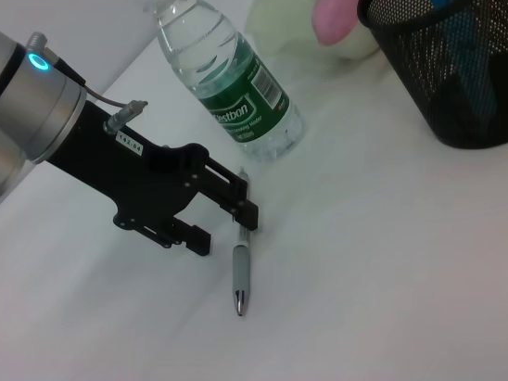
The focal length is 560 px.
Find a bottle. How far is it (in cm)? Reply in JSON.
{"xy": [222, 75], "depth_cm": 42.0}
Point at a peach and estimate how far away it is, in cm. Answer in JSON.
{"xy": [339, 11], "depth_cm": 46.1}
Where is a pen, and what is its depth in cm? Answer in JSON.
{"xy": [240, 274], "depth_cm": 38.9}
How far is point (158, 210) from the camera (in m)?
0.377
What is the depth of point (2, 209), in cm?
82.0
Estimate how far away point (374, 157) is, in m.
0.395
